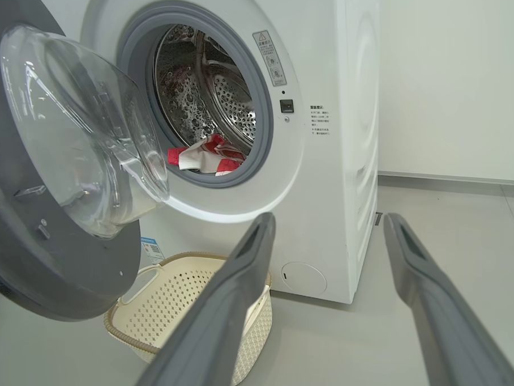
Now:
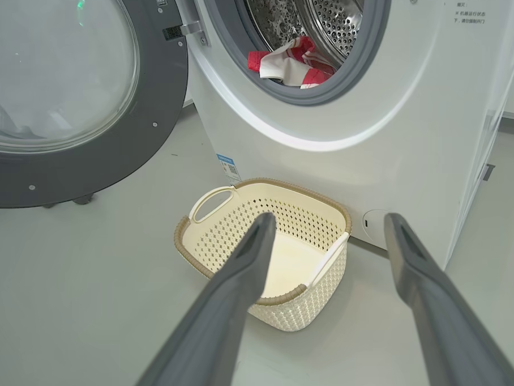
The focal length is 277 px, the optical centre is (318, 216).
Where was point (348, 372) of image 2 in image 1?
out of view
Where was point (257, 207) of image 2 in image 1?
[184, 280]
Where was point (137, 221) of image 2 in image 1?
hidden
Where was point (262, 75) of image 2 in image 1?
[181, 167]
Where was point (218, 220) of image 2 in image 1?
[146, 299]
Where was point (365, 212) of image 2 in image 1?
[282, 266]
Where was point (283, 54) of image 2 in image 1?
[198, 149]
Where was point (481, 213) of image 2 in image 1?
[378, 252]
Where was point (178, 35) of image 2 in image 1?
hidden
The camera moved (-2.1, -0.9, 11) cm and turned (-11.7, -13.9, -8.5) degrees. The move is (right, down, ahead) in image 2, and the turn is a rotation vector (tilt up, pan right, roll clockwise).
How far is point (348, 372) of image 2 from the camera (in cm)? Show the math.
Same point in image 1: out of view, so can't triangulate
Depth by eye ≈ 41.0 cm
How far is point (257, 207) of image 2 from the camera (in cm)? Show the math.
Same point in image 1: (184, 280)
Lens distortion: small
Corrected for the turn = (184, 280) rotated by (11.7, 13.9, 8.5) degrees = (258, 206)
Parallax in x = 258 − 257 = 1 px, too small to triangulate
Depth by eye ≈ 60.0 cm
